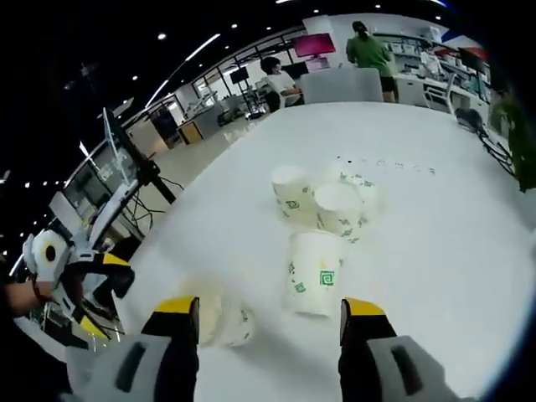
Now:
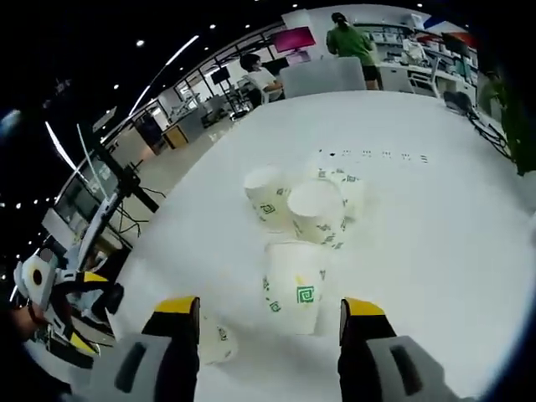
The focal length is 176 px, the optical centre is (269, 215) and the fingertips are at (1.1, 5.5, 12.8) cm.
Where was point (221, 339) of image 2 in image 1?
[243, 321]
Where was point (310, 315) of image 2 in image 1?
[330, 297]
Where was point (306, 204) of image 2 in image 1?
[330, 200]
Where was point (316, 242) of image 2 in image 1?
[337, 234]
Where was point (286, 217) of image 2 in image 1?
[309, 212]
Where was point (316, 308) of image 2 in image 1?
[335, 292]
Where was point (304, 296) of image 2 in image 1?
[326, 280]
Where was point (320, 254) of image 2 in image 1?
[340, 244]
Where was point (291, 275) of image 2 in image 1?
[315, 259]
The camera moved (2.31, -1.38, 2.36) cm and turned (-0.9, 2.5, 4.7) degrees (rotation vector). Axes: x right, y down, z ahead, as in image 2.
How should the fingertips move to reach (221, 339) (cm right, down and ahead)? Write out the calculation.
Match in image 1: (243, 321)
Lens distortion: too large to triangulate
Estimated depth ≈ 14.3 cm
Right of the camera ≈ -4.9 cm
Down from the camera ≈ 12.8 cm
Offset = (right, down, depth) − fingertips = (-4.9, 12.8, 14.3) − (1.1, 5.5, 12.8) = (-6.0, 7.3, 1.5) cm
Between the fingers? no
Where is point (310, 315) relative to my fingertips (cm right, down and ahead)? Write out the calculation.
Match in image 1: (330, 297)
Lens distortion: too large to triangulate
Estimated depth ≈ 13.4 cm
Right of the camera ≈ 3.6 cm
Down from the camera ≈ 8.8 cm
Offset = (right, down, depth) − fingertips = (3.6, 8.8, 13.4) − (1.1, 5.5, 12.8) = (2.5, 3.3, 0.6) cm
Between the fingers? no
